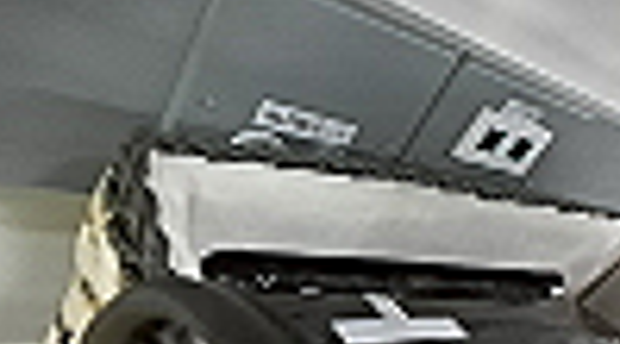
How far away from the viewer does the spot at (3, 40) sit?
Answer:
Estimated at 218 millimetres.
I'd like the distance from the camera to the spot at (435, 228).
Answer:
It's 304 millimetres away.
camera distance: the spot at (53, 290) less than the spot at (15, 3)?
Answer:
nope
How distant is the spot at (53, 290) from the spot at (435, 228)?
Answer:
approx 225 millimetres
